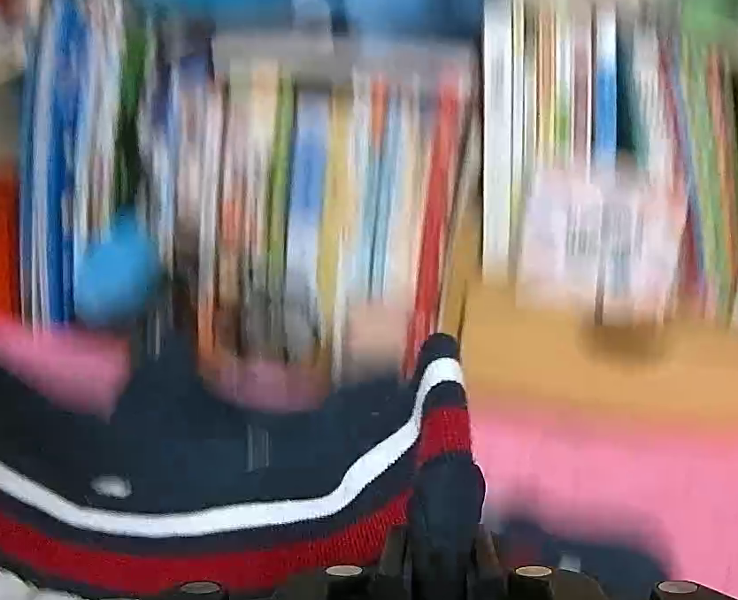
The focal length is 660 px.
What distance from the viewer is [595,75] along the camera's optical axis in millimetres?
471

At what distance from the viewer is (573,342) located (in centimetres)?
44.1

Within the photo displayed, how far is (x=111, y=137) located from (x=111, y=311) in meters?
0.14

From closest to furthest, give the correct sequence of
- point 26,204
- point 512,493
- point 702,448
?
point 512,493, point 702,448, point 26,204

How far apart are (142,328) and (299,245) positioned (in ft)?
0.46

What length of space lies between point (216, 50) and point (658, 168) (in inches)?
13.84

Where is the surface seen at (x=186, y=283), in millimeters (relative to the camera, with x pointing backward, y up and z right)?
(-505, 15, -143)

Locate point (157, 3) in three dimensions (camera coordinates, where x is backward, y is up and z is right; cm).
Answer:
(-47.3, 23.9, -17.2)

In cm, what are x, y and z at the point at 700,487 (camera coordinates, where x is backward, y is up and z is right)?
(-35.7, -11.1, 20.1)

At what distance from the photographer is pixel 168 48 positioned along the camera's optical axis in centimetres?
48.1

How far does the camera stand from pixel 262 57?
18.78 inches

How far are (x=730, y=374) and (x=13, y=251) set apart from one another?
568 millimetres

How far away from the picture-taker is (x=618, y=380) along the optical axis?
43.8 centimetres

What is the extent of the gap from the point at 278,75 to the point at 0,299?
0.29 metres

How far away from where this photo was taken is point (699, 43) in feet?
1.47

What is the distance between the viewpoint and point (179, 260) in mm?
503

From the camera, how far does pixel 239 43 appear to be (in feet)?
1.57

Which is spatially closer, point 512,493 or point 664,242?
point 512,493

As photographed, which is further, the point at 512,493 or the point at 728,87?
the point at 728,87

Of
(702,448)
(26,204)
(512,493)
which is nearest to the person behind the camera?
(512,493)

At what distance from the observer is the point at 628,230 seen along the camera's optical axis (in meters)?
0.43

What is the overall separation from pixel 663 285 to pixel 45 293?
48.4 cm
